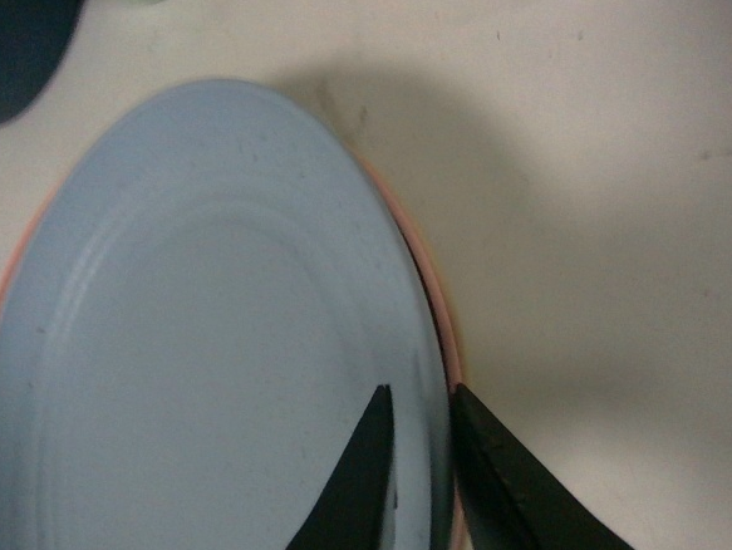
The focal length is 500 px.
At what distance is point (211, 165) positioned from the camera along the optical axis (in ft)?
0.552

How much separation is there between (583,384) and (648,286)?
0.100 feet

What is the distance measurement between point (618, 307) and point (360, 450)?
0.088 m

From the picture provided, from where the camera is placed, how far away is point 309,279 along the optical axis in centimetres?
14.6

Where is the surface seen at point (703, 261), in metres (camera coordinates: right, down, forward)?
(0.083, -0.003, 0.124)

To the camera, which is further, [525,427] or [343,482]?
[525,427]

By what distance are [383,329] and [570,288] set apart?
0.054 metres

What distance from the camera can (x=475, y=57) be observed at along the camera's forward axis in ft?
0.550

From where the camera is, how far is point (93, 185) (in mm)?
193

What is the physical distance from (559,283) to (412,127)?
73mm

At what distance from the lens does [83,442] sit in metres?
0.193

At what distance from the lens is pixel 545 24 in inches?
6.21

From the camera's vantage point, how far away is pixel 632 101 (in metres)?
0.140

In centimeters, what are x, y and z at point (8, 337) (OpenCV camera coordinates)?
(-14.9, 2.6, 20.3)

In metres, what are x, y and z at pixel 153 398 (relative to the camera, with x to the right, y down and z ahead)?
(-0.075, 0.044, 0.174)

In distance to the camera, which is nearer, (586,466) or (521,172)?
(586,466)

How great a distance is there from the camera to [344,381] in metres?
0.135

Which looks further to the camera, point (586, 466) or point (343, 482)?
point (586, 466)

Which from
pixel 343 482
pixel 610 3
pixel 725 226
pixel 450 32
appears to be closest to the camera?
pixel 343 482

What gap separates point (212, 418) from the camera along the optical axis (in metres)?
0.156

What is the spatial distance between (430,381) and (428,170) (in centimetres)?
8.7

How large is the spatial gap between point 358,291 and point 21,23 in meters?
0.277

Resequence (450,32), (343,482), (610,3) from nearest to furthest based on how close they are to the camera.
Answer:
(343,482) < (610,3) < (450,32)
